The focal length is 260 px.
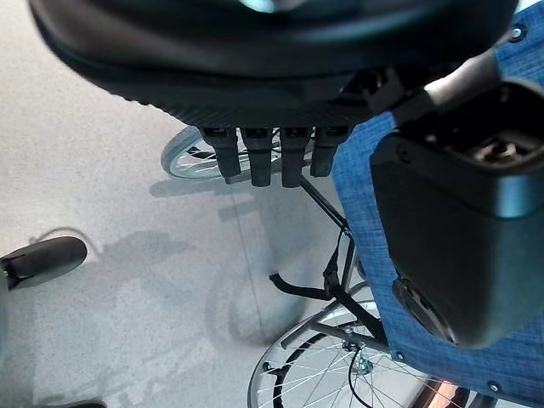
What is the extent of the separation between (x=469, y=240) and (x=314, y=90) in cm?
5.1

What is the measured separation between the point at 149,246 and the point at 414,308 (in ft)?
2.080

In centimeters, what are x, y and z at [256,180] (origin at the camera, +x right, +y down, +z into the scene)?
(-1.7, -2.1, 16.6)

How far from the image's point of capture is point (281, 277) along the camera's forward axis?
779mm

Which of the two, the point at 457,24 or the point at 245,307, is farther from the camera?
the point at 245,307

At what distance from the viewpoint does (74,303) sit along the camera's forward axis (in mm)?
574

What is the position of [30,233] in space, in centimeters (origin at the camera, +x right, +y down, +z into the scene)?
(-52.5, 4.0, 53.1)

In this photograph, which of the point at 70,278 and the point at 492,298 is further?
the point at 70,278

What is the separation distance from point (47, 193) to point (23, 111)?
0.518 feet

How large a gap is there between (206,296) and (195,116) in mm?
715

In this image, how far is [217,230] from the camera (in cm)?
65.5

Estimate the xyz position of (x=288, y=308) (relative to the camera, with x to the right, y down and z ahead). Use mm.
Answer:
(17, 312, 843)

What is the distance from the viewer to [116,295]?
611 mm

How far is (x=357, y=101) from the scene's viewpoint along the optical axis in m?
0.069

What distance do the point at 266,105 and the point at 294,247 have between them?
2.290 ft

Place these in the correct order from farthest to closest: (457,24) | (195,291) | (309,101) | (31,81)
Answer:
(195,291), (31,81), (309,101), (457,24)

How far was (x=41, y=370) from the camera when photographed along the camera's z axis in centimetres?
57.7

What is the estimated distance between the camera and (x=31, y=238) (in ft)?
1.748

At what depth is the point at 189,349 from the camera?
0.747m

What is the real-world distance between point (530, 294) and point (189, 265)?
68.3 centimetres

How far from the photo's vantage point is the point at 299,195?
68.9 cm

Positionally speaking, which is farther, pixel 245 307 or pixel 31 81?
pixel 245 307

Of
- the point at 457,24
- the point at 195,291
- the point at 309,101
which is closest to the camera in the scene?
the point at 457,24
